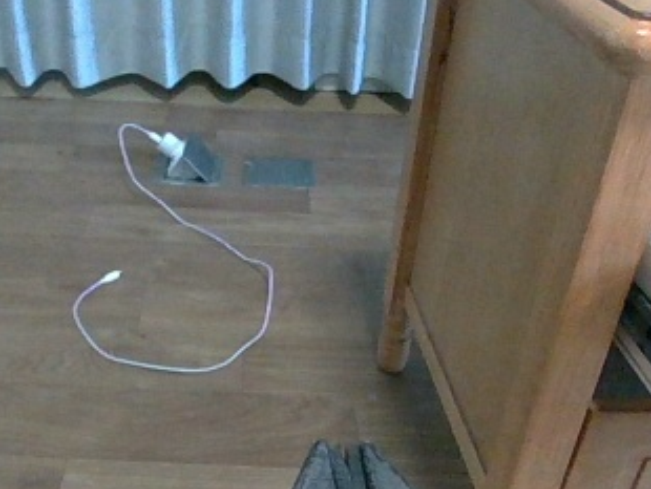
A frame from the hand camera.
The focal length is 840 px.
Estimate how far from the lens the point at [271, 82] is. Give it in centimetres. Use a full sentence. The point at [271, 82] appears at a camera distance of 191.5 centimetres.
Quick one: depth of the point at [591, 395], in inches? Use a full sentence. Relative to the camera, the point at [591, 395] sits at a depth of 21.3 inches.
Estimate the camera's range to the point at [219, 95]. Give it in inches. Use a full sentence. The point at [219, 95] appears at a camera distance of 73.8 inches.
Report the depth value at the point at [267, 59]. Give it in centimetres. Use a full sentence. The point at [267, 59] is at a depth of 184.2 centimetres.
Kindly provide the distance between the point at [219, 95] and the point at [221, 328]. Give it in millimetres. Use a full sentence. The distance separating the point at [219, 95] and the point at [221, 328] is roughly 921 millimetres.
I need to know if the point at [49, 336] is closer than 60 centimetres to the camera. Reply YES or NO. NO
